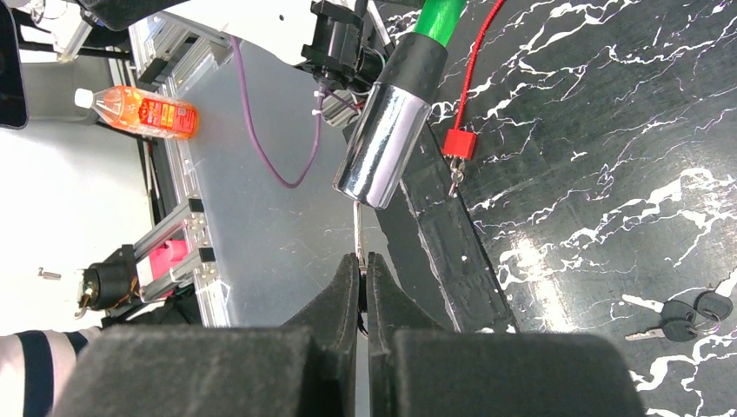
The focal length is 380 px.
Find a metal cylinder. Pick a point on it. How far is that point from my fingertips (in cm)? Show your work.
Where the fingertips would meet: pixel (364, 260), depth: about 14.9 cm
Metal cylinder: pixel (395, 115), depth: about 11.9 cm
Forward = object depth - fingertip depth = 11.9 - 14.9 = -3.0 cm
Right of the fingertips: about 1.0 cm
Down from the fingertips: about -5.0 cm
Straight-line distance = sqrt(forward^2 + right^2 + down^2) = sqrt((-3.0)^2 + 1.0^2 + (-5.0)^2) = 5.9 cm
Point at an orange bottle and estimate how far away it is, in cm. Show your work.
Position in the image: (139, 112)
Opposite edges: (130, 132), (142, 90)
Span in pixels = sqrt((142 - 130)^2 + (132 - 90)^2) = 44 px
Real span: about 8.1 cm
Distance = focal length * real span / span in pixels = 380 * 8.1 / 44 = 70.0 cm
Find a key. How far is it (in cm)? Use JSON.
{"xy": [714, 306], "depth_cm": 32.2}
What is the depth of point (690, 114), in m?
0.34
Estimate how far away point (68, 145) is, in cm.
206.5
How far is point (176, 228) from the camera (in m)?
0.80
